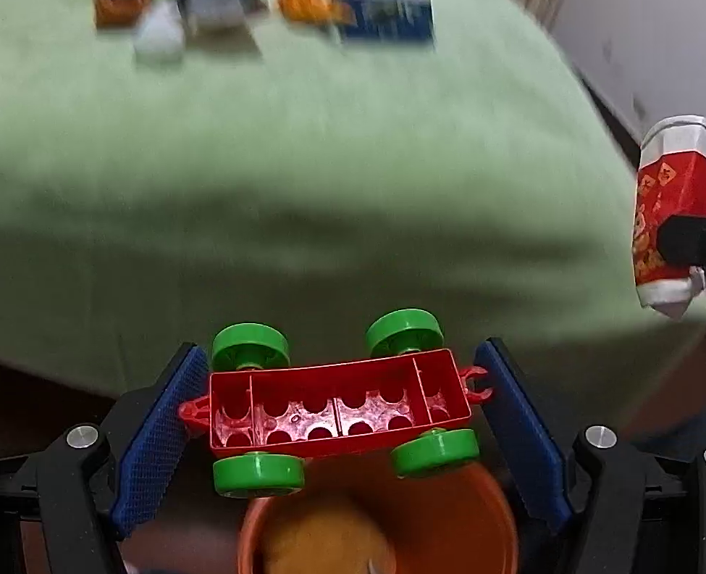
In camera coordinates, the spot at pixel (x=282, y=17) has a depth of 34.6 cm.
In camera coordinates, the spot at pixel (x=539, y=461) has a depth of 7.7 cm.
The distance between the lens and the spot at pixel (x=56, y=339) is 30.6 cm.
